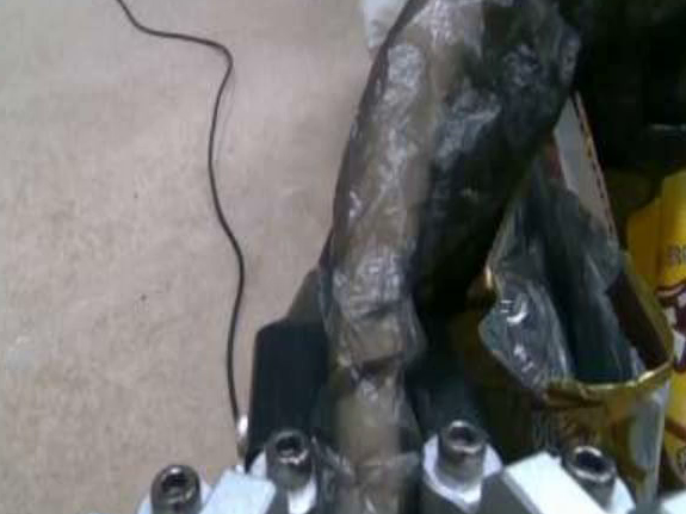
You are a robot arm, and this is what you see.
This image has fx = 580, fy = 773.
I need to know which is nearer the camera, the spot at (49, 365) or the spot at (28, 118).

The spot at (49, 365)

Can you measure the spot at (190, 242) to the spot at (75, 225), in inches?

~6.6 inches

From the camera, how far is the spot at (75, 225), in inches?

~30.9 inches

Work out how far the spot at (135, 25) is from the camera's viewpoint. I need it in inches.

~48.3 inches

Say the depth of the spot at (162, 11). I need it in inches.

~50.3 inches

